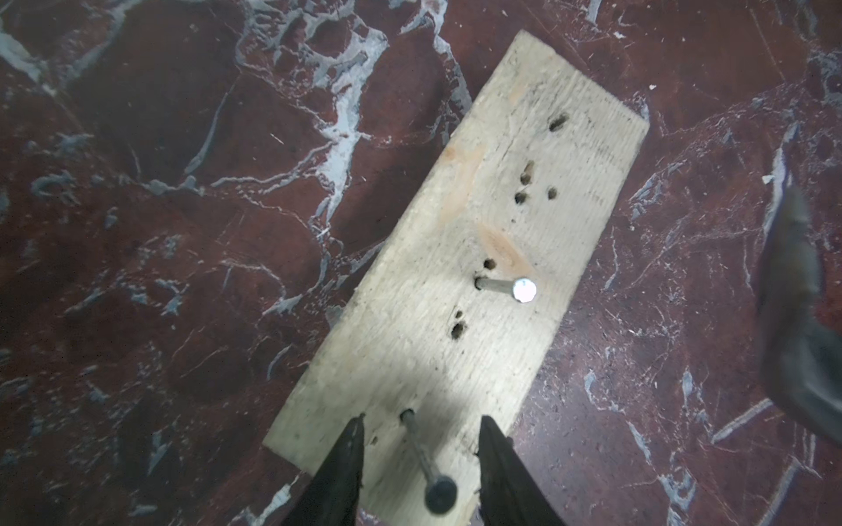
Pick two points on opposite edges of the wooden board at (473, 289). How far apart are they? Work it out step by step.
True size ≈ 7.9 cm
Edge pixels: (388, 237), (553, 339)
Size in pixels = sqrt((553 - 388)^2 + (339 - 237)^2) = 194 px
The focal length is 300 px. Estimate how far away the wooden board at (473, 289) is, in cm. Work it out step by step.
Depth = focal length * true size / size in pixels = 300 * 7.9 / 194 = 12.2 cm
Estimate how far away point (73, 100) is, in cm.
14.5
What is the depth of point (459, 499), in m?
0.111
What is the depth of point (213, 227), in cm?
14.7
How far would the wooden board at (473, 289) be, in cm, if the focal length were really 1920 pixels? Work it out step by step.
Depth = focal length * true size / size in pixels = 1920 * 7.9 / 194 = 78.2 cm
